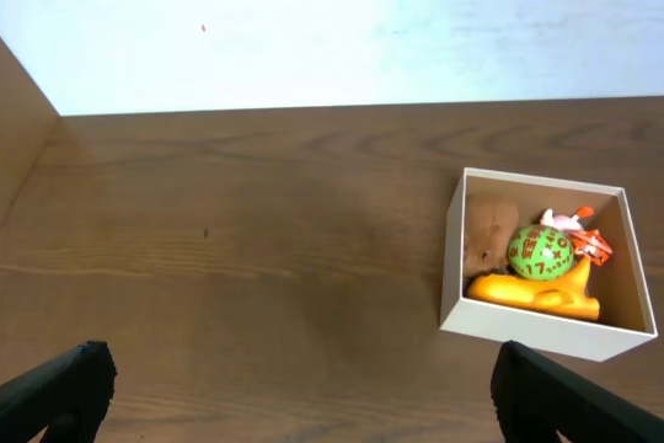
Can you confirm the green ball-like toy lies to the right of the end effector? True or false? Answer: True.
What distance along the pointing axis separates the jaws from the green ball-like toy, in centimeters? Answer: It's 31.4 cm.
